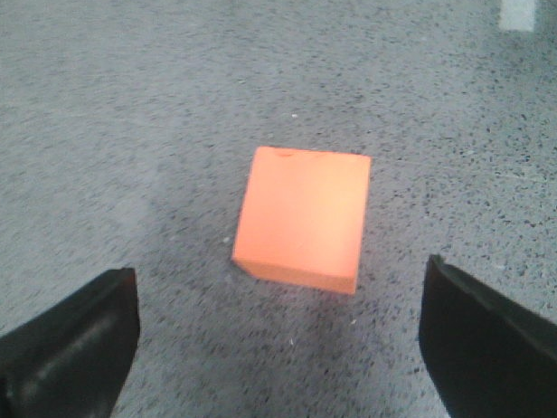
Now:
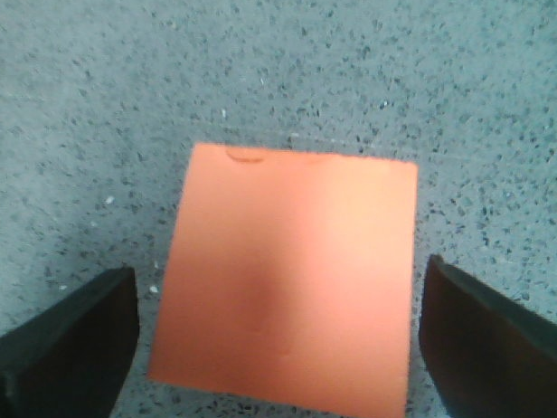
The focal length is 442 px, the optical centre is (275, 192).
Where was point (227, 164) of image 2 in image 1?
[273, 158]
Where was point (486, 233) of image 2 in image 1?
[427, 209]
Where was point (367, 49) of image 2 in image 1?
[361, 96]
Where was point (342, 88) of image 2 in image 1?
[344, 120]
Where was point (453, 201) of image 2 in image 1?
[409, 189]
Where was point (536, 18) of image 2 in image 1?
[469, 77]
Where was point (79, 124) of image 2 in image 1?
[182, 141]
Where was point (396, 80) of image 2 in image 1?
[378, 115]
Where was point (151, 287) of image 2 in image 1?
[225, 237]
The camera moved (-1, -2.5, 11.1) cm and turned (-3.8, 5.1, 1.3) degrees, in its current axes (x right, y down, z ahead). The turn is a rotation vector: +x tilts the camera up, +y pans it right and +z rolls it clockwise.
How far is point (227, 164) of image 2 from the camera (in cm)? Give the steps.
In image 1: (273, 158)
Lens distortion: small
Without the rotation = (273, 158) rotated by (3.8, -5.1, -1.3) degrees = (232, 129)
Parallax in y = 129 − 164 = -35 px
Pixels from centre = 129 − 192 = -63 px
Depth = (focal length × move down − pixels from centre × move ahead) ÷ parallax = (442 × (-2.5) − (-63) × 11.1) ÷ (-35) = (-1105 − (-699.3)) ÷ (-35) = -405.7 ÷ (-35) = 11.6 cm
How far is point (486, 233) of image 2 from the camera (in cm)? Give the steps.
In image 1: (427, 209)
Lens distortion: small
Without the rotation = (427, 209) rotated by (3.8, -5.1, -1.3) degrees = (384, 177)
Parallax in x = 384 − 486 = -102 px
Pixels from centre = 384 − 275 = 109 px
Depth = (focal length × move right − pixels from centre × move ahead) ÷ parallax = (442 × (-1) − 109 × 11.1) ÷ (-102) = (-442 − 1209.9) ÷ (-102) = -1651.9 ÷ (-102) = 16.2 cm
